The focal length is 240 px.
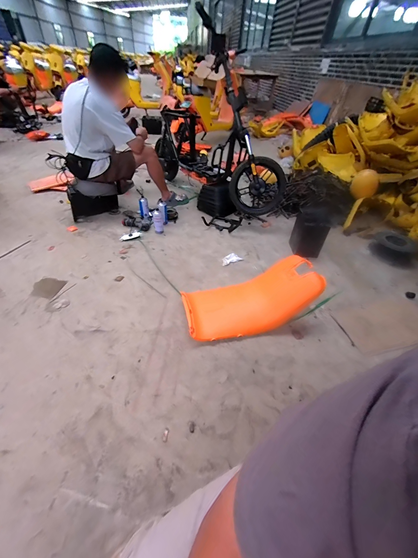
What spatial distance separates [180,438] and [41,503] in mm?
399

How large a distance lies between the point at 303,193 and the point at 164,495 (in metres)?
2.460

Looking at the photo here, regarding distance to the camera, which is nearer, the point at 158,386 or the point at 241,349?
the point at 158,386

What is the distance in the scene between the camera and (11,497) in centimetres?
65.4

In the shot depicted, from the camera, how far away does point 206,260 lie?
1543 mm

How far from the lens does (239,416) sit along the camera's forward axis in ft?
2.808

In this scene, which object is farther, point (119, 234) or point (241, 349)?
point (119, 234)

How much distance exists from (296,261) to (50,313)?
1.238 meters

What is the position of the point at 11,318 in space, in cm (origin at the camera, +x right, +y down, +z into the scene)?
(-90.9, 18.0, 109.1)

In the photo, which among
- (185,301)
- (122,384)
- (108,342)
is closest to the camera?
(122,384)

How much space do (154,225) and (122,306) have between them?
734mm

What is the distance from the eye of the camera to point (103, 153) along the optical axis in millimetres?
1677

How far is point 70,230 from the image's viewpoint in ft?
5.622

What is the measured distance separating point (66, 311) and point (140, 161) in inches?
51.49

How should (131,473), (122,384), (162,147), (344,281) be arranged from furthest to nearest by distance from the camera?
(162,147) > (344,281) > (122,384) > (131,473)

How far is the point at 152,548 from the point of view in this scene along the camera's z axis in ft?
0.912

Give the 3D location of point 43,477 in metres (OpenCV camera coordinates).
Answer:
(-0.484, 0.580, 0.692)

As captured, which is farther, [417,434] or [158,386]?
[158,386]

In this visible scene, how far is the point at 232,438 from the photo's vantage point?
0.800 meters

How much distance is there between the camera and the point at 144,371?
3.118ft

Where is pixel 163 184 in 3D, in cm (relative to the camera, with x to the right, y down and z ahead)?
(-39.0, -80.6, 202.7)

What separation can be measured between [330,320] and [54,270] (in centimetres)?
156.1

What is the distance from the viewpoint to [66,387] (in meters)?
0.886
